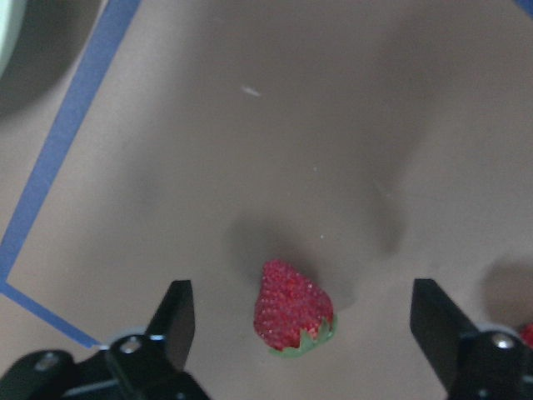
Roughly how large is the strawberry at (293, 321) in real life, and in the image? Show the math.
Real span ≈ 3.0 cm
Endpoints: (286, 356), (303, 276)
Apparent span = sqrt((303 - 286)^2 + (356 - 276)^2) = 82 px
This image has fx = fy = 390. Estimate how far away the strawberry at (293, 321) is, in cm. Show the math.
Depth = focal length * real span / apparent span = 390 * 3.0 / 82 = 14.3 cm
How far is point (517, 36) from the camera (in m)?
0.113
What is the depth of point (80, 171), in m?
0.160
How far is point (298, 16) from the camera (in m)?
0.120
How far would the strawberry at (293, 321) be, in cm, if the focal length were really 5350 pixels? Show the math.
Depth = focal length * real span / apparent span = 5350 * 3.0 / 82 = 195.7 cm
